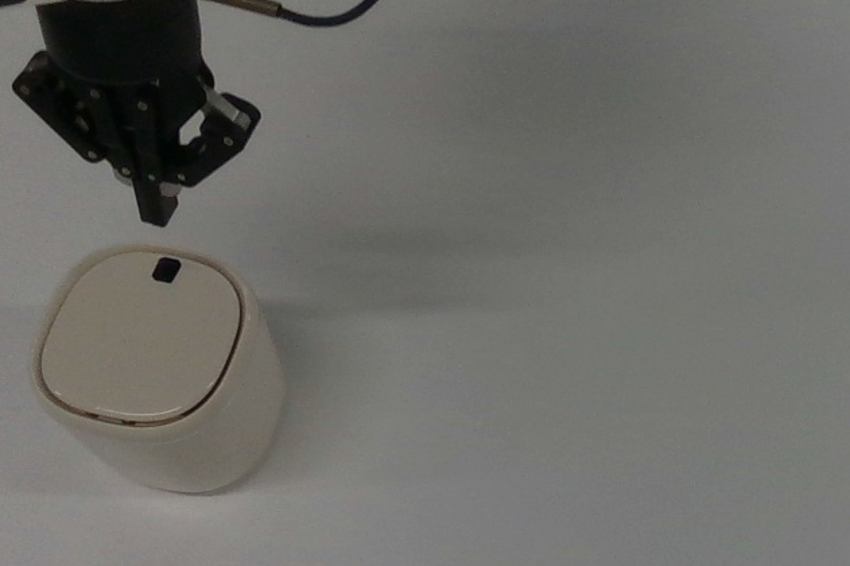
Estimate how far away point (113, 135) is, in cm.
63.4
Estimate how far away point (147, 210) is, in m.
0.687
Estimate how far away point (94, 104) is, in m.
0.615
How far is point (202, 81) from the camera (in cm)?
61.7
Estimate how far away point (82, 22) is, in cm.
54.9
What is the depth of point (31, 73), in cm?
62.8
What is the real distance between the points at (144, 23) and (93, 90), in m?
0.069
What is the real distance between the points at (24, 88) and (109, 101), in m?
0.049
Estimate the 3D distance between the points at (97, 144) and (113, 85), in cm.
8.6
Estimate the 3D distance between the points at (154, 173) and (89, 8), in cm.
12.6
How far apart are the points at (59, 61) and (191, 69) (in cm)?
6.1
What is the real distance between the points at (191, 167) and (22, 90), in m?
0.092
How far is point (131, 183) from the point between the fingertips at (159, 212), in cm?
2.9
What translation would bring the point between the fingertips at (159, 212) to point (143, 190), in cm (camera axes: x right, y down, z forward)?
0.1, -0.9, -2.8
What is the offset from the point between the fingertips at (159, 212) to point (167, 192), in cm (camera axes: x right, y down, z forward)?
1.4, -0.9, -2.6
